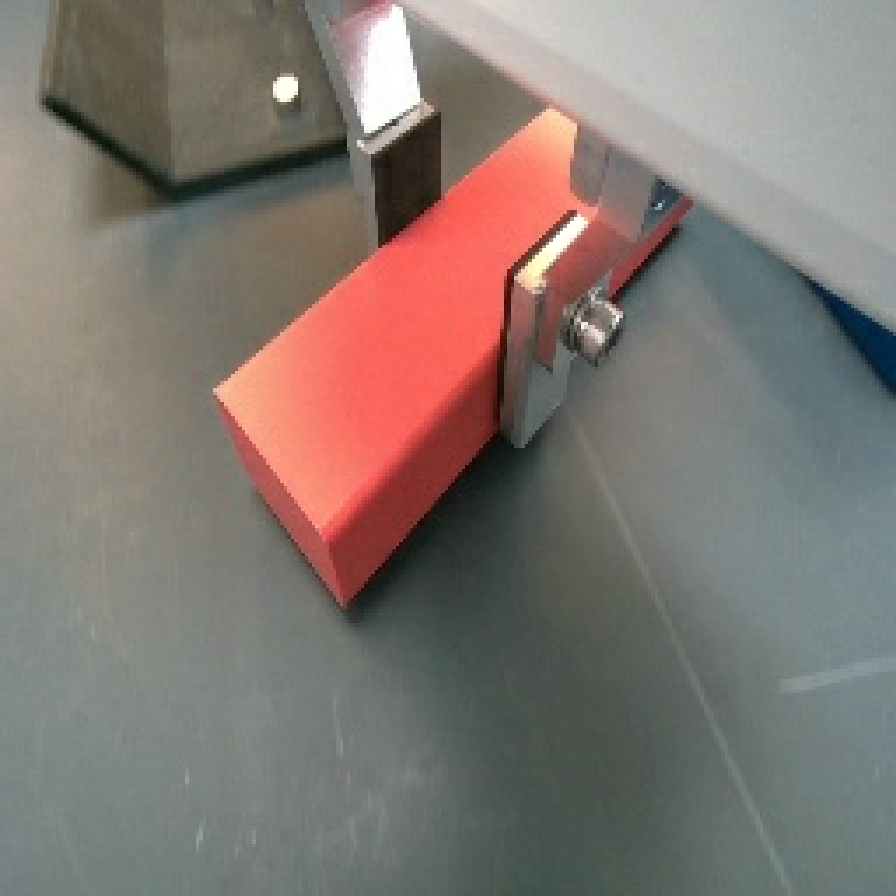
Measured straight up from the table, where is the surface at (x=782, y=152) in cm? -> ~8.6 centimeters
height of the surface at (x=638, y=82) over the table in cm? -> ~8.6 centimeters
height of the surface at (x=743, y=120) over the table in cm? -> ~8.7 centimeters
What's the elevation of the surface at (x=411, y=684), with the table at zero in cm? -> ~0.0 centimeters
